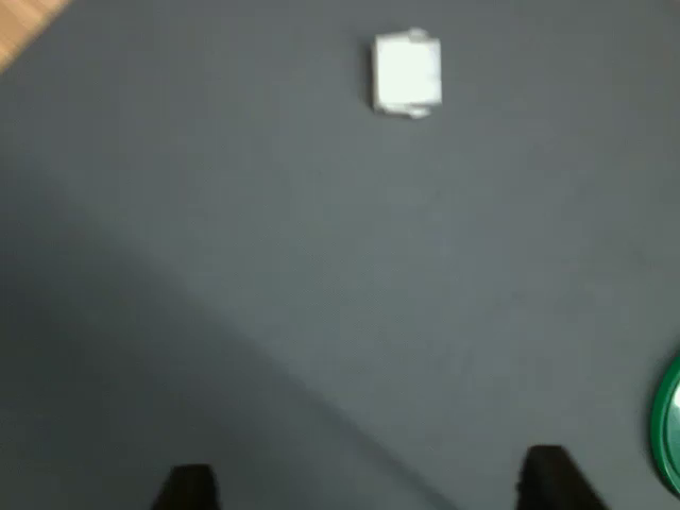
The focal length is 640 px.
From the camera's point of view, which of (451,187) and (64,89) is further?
(451,187)

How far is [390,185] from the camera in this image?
25.3 cm

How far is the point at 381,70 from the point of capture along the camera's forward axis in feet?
0.785

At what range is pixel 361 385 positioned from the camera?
25.4 cm

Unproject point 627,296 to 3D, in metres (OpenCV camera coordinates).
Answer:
(0.120, 0.017, 0.273)

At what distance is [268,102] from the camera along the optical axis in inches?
9.57

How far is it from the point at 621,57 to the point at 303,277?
159 mm

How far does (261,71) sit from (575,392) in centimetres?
18.1

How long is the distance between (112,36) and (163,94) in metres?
0.026

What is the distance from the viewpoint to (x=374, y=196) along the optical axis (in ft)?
0.826

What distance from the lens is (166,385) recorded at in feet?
0.788

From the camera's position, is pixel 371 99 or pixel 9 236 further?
pixel 371 99

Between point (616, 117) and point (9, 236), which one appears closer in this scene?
point (9, 236)

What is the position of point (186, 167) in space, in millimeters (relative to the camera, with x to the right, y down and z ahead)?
(-57, -33, 238)

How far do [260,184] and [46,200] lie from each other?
0.075m

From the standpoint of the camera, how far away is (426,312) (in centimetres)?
25.8

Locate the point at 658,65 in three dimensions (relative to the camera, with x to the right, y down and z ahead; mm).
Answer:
(132, -80, 272)

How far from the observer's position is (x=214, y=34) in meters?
0.238

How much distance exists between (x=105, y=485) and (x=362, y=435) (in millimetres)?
97

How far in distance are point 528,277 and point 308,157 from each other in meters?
0.102

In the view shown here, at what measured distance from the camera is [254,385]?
246 mm
